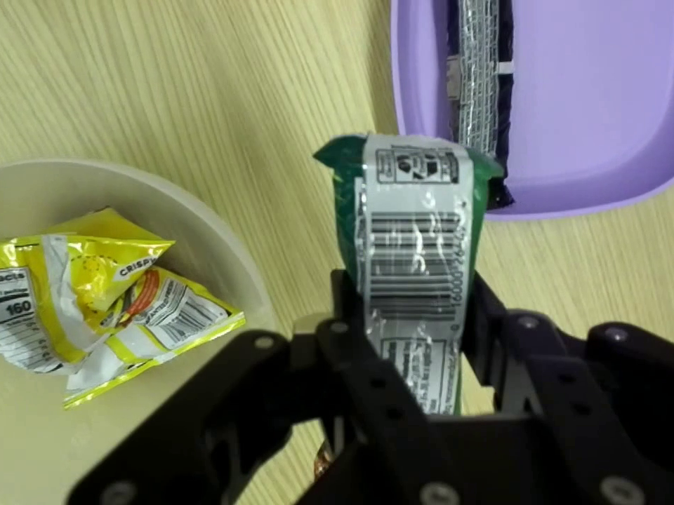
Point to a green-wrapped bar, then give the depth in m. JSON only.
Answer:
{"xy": [415, 238], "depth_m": 0.143}

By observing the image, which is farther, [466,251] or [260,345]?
[466,251]

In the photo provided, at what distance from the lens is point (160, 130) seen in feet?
1.009

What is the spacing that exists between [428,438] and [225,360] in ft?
0.164

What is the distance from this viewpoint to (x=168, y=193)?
11.85 inches

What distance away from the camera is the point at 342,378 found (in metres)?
0.099

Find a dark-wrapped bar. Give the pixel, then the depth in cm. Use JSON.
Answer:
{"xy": [478, 78], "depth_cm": 28.3}

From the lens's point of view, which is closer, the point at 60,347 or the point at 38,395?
the point at 60,347

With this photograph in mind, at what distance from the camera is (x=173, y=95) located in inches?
11.90

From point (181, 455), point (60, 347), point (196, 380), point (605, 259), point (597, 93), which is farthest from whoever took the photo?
point (605, 259)

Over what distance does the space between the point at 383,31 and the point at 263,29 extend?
0.229ft

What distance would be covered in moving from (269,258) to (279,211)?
32 millimetres

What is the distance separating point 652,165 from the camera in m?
0.317

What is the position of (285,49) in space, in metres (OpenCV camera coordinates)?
(-0.031, -0.120, 0.299)

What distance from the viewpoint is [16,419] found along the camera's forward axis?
0.990ft

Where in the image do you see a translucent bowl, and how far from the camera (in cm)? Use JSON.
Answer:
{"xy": [232, 242], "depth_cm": 32.9}

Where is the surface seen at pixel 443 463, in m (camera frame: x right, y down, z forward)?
(0.015, 0.031, 0.076)

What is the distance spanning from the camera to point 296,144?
315 mm

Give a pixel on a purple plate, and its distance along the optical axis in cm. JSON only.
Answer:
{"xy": [601, 104], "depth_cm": 31.7}

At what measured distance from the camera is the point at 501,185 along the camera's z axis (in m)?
0.311

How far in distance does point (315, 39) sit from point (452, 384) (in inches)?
8.70
